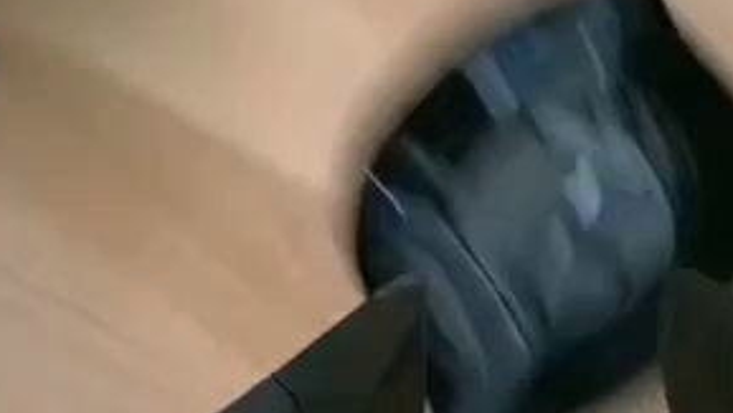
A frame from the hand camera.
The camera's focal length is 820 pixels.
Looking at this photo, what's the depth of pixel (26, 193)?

25.9 cm

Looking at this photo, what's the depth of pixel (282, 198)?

22.3 cm

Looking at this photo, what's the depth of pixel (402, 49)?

21.6 cm

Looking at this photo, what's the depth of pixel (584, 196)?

17.5 cm

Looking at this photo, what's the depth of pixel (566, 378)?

17.6 cm

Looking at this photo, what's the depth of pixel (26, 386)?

24.8 cm

